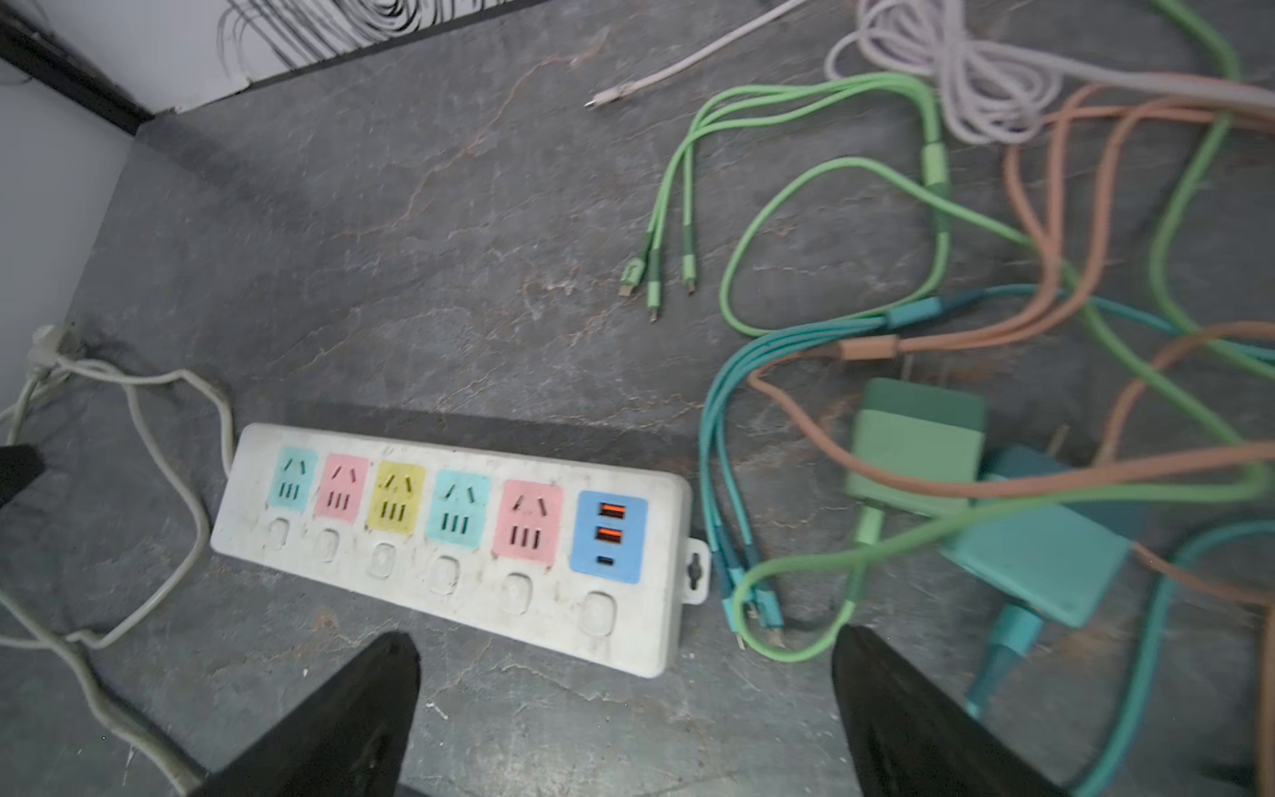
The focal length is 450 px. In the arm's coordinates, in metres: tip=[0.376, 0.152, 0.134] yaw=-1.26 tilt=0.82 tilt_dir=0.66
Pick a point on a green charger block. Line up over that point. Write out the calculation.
Green charger block: pixel (918, 424)
Going straight down, the gripper lands at: (707, 589)
Error right in the image ≈ 0.089 m
Error up in the image ≈ 0.061 m
Image right, in the arm's axes = (cos(yaw), sin(yaw)) = (cos(-1.26), sin(-1.26)) = (0.306, -0.952)
Image up, in the arm's axes = (-sin(yaw), cos(yaw)) = (0.952, 0.306)
Move = error right * image right + error up * image up = 0.089 * (0.306, -0.952) + 0.061 * (0.952, 0.306) = (0.085, -0.066) m
New position = tip + move = (0.376, 0.152) + (0.085, -0.066) = (0.461, 0.086) m
Distance to move = sqrt(0.085^2 + (-0.066)^2) = 0.108 m
Lined up before moving (within 0.02 m)? 0.108 >= 0.02, so no
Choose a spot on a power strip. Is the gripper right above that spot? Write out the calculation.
Power strip: pixel (546, 552)
Going straight down, the gripper lands at: (707, 589)
Error right in the image ≈ -0.070 m
Error up in the image ≈ 0.015 m
Image right, in the arm's axes = (cos(yaw), sin(yaw)) = (cos(-1.26), sin(-1.26)) = (0.306, -0.952)
Image up, in the arm's axes = (-sin(yaw), cos(yaw)) = (0.952, 0.306)
Move = error right * image right + error up * image up = -0.070 * (0.306, -0.952) + 0.015 * (0.952, 0.306) = (-0.007, 0.071) m
New position = tip + move = (0.376, 0.152) + (-0.007, 0.071) = (0.369, 0.223) m
Distance to move = sqrt((-0.007)^2 + 0.071^2) = 0.071 m
Lined up (within 0.02 m)? 0.071 >= 0.02, so no
